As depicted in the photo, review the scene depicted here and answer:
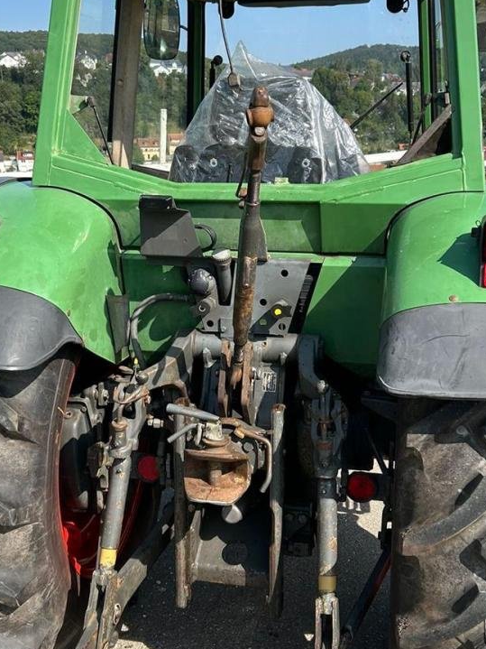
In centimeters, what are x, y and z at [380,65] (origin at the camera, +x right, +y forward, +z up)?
(58, 343, 109)

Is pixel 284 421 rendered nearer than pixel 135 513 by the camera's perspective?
Yes

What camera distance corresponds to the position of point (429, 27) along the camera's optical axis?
3377 mm

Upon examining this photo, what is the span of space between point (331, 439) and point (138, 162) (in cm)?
157

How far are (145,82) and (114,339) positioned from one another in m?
1.32

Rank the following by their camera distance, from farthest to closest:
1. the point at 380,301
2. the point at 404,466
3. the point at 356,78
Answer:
the point at 356,78
the point at 380,301
the point at 404,466

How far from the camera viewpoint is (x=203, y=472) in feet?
8.06

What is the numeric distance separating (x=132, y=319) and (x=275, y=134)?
0.86 m

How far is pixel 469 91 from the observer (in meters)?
2.63

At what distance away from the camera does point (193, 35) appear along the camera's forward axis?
384 centimetres

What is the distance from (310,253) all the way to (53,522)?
3.92 feet

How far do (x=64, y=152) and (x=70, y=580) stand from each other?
147cm

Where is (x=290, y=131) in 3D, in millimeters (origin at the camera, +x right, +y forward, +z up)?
(178, 3045, 721)

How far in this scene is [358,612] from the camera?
2.71m

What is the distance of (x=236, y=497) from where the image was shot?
2389 millimetres

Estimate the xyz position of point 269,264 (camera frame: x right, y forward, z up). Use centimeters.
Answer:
(9, 273, 20)

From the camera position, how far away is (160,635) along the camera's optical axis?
3.12m

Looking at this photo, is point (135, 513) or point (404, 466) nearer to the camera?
point (404, 466)

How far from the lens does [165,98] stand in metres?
3.71

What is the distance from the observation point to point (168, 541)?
117 inches

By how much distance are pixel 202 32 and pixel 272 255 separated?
5.30ft

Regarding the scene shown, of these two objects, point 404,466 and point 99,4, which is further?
point 99,4

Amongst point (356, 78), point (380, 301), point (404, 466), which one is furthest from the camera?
point (356, 78)
